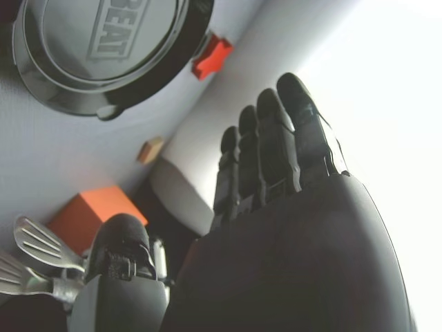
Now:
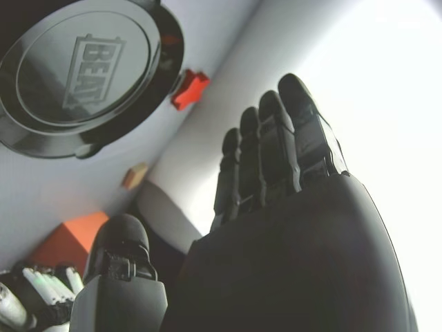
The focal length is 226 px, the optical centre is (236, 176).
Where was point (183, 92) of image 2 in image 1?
[205, 58]
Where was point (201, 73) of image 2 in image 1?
[224, 39]
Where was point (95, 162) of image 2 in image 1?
[114, 130]
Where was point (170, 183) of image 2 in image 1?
[185, 160]
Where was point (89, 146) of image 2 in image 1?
[111, 107]
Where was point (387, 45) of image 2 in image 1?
[427, 12]
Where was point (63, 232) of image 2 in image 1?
[79, 203]
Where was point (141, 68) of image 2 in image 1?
[167, 24]
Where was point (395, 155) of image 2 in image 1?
[424, 135]
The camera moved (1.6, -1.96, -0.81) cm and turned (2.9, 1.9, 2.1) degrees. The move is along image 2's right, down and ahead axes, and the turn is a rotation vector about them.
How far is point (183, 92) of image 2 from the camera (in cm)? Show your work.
Match in image 1: (205, 58)
Lens distortion: small
Without the rotation = (205, 58) rotated by (-2.9, -1.9, -2.1) degrees = (194, 73)
Parallax in y = 73 - 92 = -19 px
Pixels from centre = 73 - 176 = -103 px
Depth = (focal length * move down - pixels from centre * move ahead) / parallax = (226 * (-1.96) - (-103) * (-0.81)) / (-19) = (-442.96 - 83.43) / (-19) = -526.39 / (-19) = 27.7 cm
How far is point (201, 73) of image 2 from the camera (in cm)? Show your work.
Match in image 1: (224, 39)
Lens distortion: small
Without the rotation = (224, 39) rotated by (-2.9, -1.9, -2.1) degrees = (212, 55)
Parallax in y = 55 - 73 = -18 px
Pixels from centre = 55 - 176 = -121 px
Depth = (focal length * move down - pixels from centre * move ahead) / parallax = (226 * (-1.96) - (-121) * (-0.81)) / (-18) = (-442.96 - 98.01) / (-18) = -540.97 / (-18) = 30.1 cm
